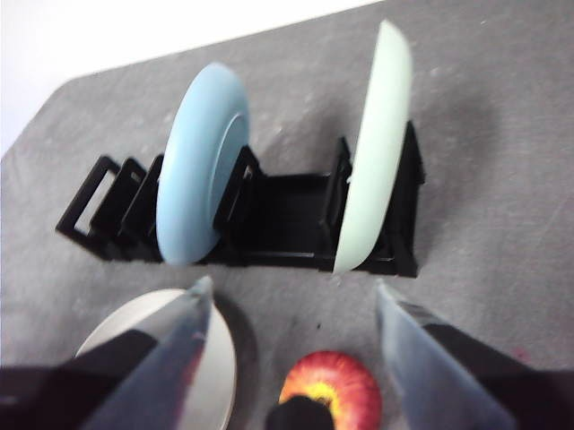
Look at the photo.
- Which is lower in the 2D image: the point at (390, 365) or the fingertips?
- the point at (390, 365)
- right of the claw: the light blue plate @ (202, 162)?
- no
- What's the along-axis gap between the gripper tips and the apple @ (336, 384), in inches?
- 4.0 inches
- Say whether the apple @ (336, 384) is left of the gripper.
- no
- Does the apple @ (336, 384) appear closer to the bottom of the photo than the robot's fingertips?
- yes
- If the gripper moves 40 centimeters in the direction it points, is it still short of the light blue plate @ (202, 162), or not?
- no
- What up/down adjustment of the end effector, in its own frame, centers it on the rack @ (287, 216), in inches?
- 3.8 inches down
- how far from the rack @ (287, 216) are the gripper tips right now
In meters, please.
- 0.324 meters
